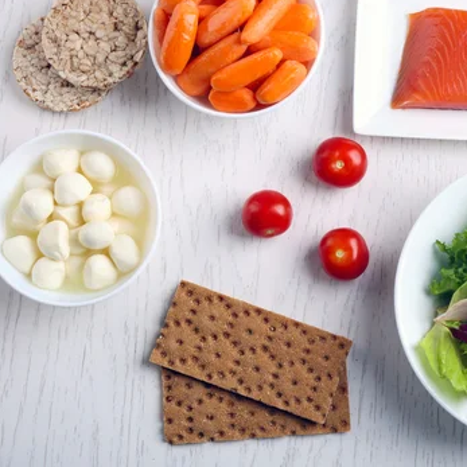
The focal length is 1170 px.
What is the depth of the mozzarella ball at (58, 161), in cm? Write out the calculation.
Edge pixels: (41, 163), (79, 163)
Real size: about 2.5 cm
Size in the image = 79 - 41 = 38 px
Depth = focal length * real size / size in the image = 1170 * 2.5 / 38 = 77.0 cm
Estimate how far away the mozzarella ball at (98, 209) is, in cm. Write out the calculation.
Edge pixels: (81, 208), (111, 208)
Real size: about 2.0 cm
Size in the image = 111 - 81 = 30 px
Depth = focal length * real size / size in the image = 1170 * 2.0 / 30 = 78.0 cm
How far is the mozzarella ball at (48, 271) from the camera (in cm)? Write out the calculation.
Edge pixels: (30, 274), (65, 274)
Real size: about 2.3 cm
Size in the image = 65 - 30 = 35 px
Depth = focal length * real size / size in the image = 1170 * 2.3 / 35 = 76.9 cm
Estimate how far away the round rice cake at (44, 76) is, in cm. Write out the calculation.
Edge pixels: (22, 29), (91, 106)
Real size: about 7.3 cm
Size in the image = sqrt((91 - 22)^2 + (106 - 29)^2) = 103 px
Depth = focal length * real size / size in the image = 1170 * 7.3 / 103 = 82.9 cm
